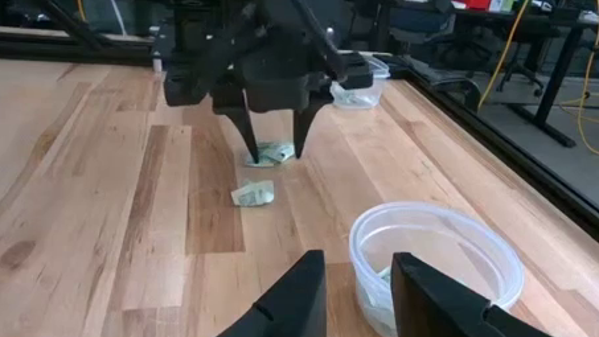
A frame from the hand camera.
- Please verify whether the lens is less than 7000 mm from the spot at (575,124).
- Yes.
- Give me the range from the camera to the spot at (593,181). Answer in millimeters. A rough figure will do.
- 2494 mm.
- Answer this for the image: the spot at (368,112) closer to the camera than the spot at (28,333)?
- No.
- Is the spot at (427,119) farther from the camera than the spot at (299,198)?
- Yes.
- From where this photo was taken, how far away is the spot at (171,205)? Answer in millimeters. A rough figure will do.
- 384 mm.
